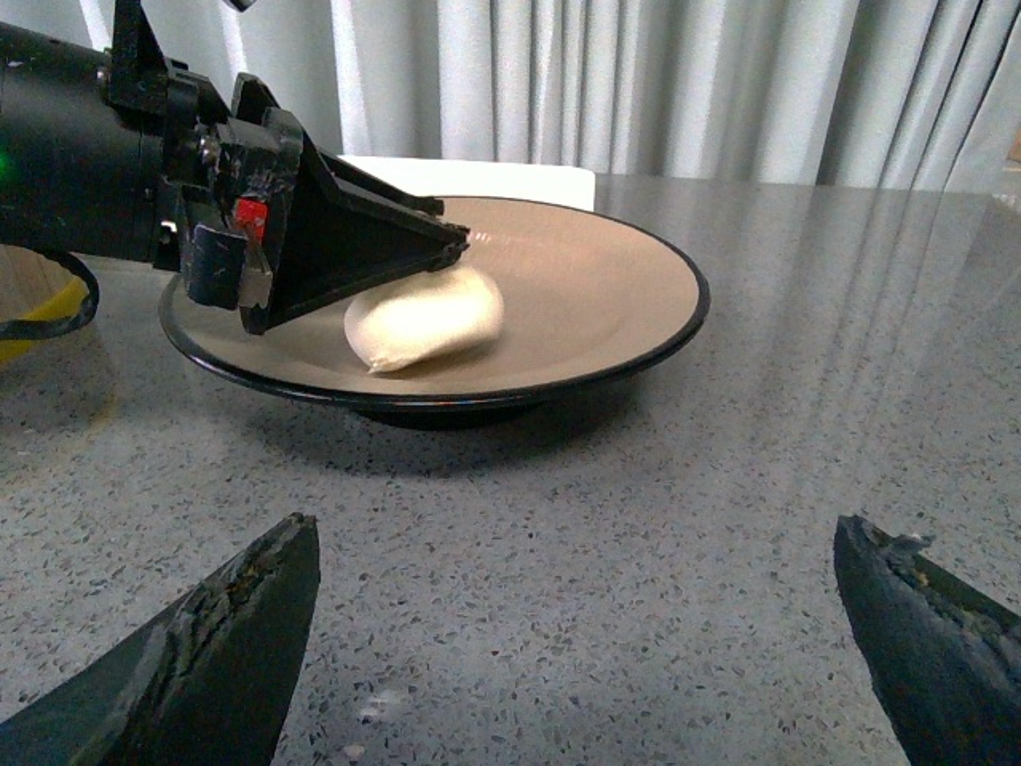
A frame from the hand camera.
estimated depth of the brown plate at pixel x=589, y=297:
0.299 m
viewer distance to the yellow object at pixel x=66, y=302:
0.334 m
